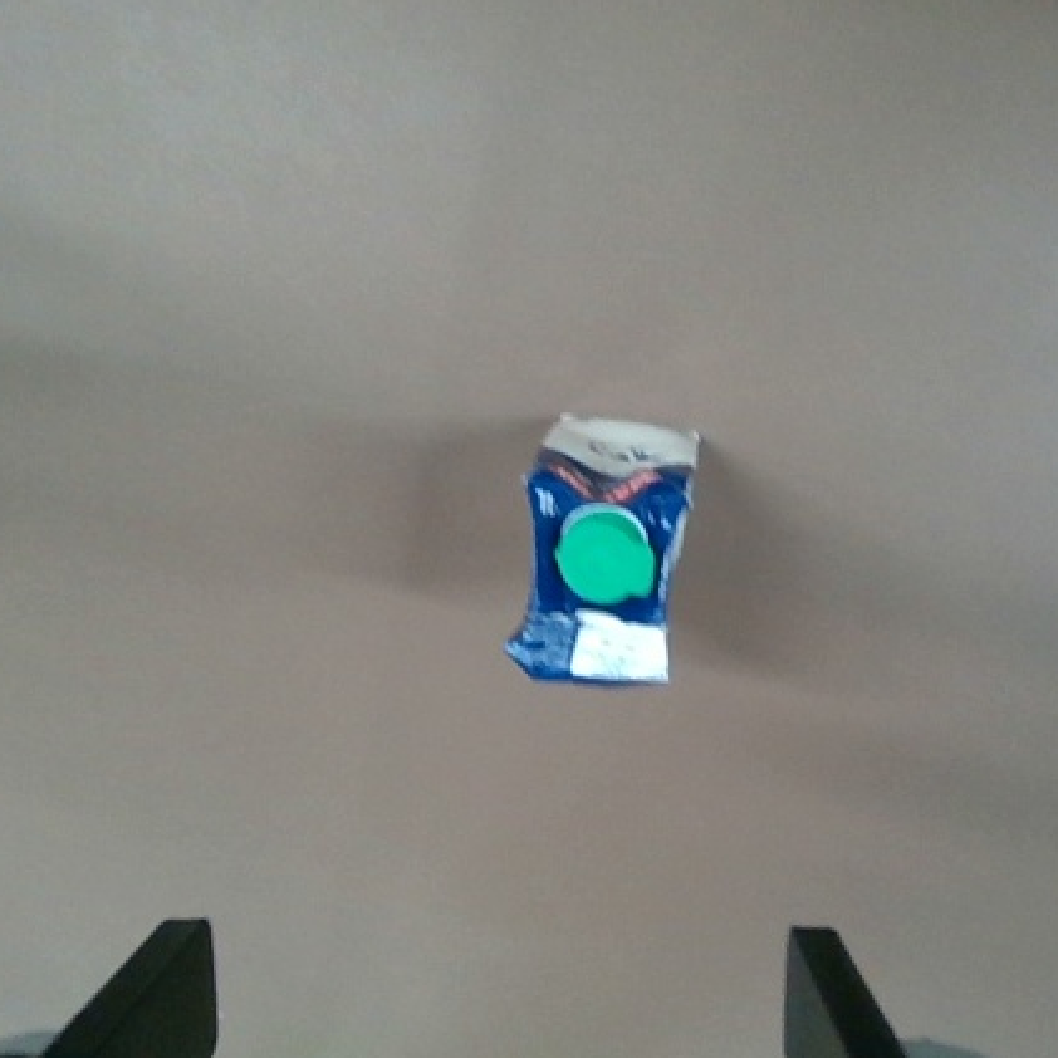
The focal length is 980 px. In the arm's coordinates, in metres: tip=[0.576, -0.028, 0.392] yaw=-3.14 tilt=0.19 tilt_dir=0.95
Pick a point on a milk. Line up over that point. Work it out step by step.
Milk: pixel (606, 581)
Where the gripper would land: (598, 618)
Offset right in the picture ~ 0.003 m
Offset up in the picture ~ 0.015 m
Picture right, in the arm's axes = (cos(yaw), sin(yaw)) = (cos(-3.14), sin(-3.14)) = (-1.000, -0.002)
Picture up, in the arm's axes = (-sin(yaw), cos(yaw)) = (0.002, -1.000)
Move = offset right * picture right + offset up * picture up = 0.003 * (-1.000, -0.002) + 0.015 * (0.002, -1.000) = (-0.003, -0.015) m
Target = tip + move = (0.576, -0.028) + (-0.003, -0.015) = (0.573, -0.043) m
Length of the move = sqrt((-0.003)**2 + (-0.015)**2) = 0.015 m
Lined up before moving (within 0.02 m)? 0.015 < 0.02, so yes
